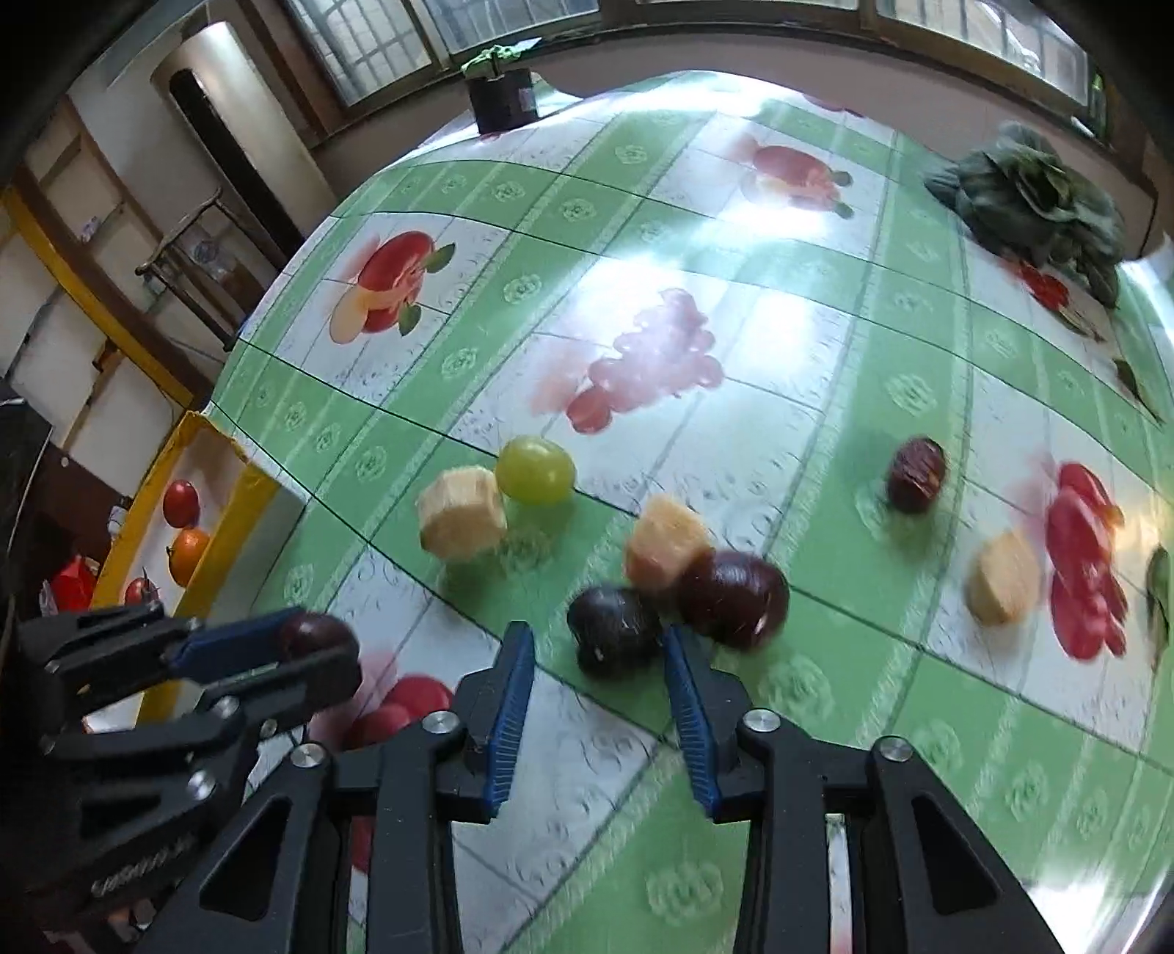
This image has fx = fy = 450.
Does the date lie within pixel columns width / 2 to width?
yes

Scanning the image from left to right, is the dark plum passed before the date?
yes

